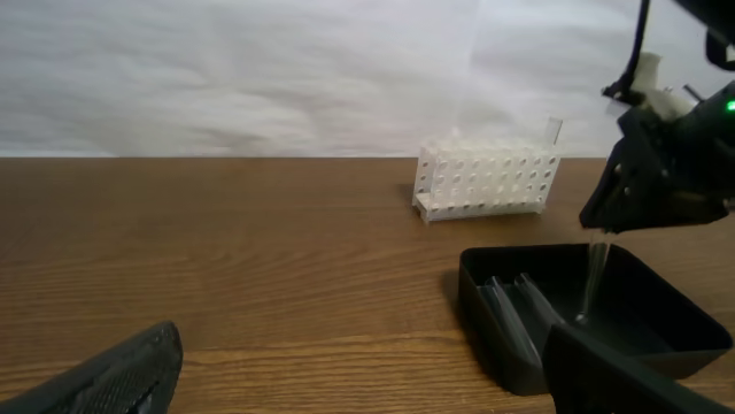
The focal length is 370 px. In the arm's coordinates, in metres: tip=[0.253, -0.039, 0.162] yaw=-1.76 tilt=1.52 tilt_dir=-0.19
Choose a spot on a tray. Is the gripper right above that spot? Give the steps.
Tray: at (494, 335)
Where the gripper would land: below the picture
Gap right in the picture ≈ 0.109 m
Gap up in the picture ≈ 0.141 m
Picture right, in the arm's axes = (cos(yaw), sin(yaw)) = (cos(-1.76), sin(-1.76)) = (-0.188, -0.982)
Picture up, in the arm's axes = (-sin(yaw), cos(yaw)) = (0.982, -0.188)
Move = gap right · picture right + gap up · picture up = 0.109 · (-0.188, -0.982) + 0.141 · (0.982, -0.188) = (0.118, -0.134) m
Target = tip + move = (0.253, -0.039) + (0.118, -0.134) = (0.371, -0.173) m
Length of the move = √(0.118² + (-0.134)²) = 0.179 m
Lined up (within 0.02 m)? 0.179 ≥ 0.02, so no
